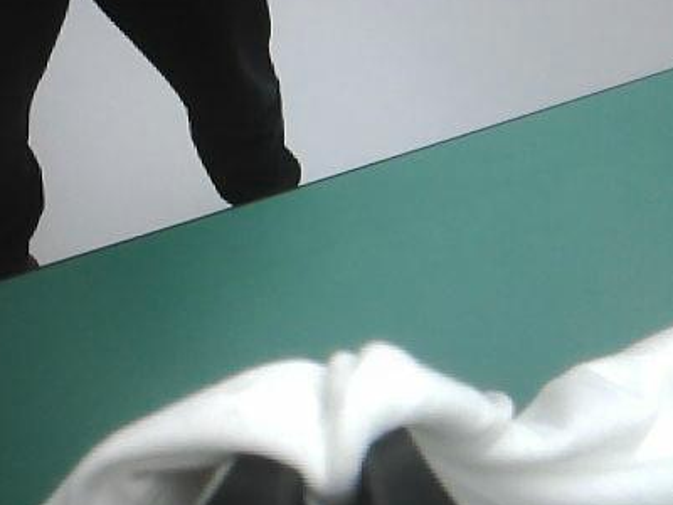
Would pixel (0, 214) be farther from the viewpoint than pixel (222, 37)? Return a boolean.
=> True
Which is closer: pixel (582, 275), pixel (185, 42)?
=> Looking at pixel (582, 275) and pixel (185, 42), what sits nearer the lens is pixel (582, 275).
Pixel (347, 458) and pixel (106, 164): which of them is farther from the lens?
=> When pixel (347, 458) and pixel (106, 164) are compared by camera distance, the farther is pixel (106, 164).
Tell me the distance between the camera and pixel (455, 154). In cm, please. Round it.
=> From the viewpoint of this photo, pixel (455, 154) is 60 centimetres away.
